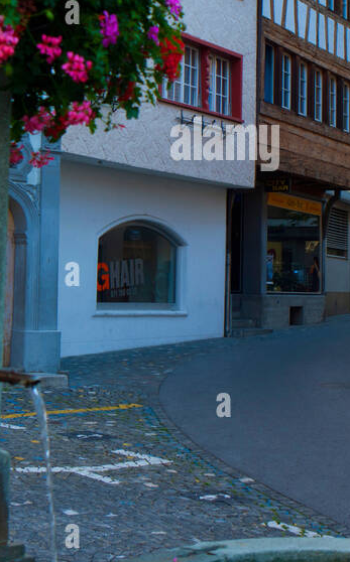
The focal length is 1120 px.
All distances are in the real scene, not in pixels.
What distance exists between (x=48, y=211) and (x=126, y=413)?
14.5 feet

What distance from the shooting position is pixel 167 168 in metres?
20.8

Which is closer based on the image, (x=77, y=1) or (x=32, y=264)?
(x=77, y=1)

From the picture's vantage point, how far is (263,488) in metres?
8.89

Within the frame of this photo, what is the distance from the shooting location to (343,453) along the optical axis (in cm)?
1047

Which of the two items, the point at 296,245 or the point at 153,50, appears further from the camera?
the point at 296,245

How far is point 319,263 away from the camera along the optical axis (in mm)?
30134

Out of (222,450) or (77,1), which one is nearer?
(77,1)

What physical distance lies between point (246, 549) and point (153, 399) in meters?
9.03

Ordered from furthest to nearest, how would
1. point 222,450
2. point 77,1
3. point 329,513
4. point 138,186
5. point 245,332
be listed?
point 245,332, point 138,186, point 222,450, point 329,513, point 77,1

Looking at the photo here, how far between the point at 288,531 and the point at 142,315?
14.3 metres

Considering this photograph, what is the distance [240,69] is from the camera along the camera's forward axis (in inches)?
921

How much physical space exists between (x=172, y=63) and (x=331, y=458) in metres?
6.51

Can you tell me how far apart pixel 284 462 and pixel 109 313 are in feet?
35.4

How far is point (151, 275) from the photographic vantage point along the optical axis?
22214 millimetres

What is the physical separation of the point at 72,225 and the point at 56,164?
2.81 metres

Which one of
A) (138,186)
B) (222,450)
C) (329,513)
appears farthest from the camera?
(138,186)

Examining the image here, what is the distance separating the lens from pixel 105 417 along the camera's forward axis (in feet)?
40.8

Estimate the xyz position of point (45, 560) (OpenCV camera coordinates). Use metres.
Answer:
(-0.68, 1.48, 6.13)

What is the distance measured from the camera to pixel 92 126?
14.2ft

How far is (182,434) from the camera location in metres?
11.4

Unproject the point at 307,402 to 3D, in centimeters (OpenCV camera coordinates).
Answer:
(163, 149, 1389)

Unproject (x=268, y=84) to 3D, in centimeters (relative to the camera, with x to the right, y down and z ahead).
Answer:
(213, -449, 2521)
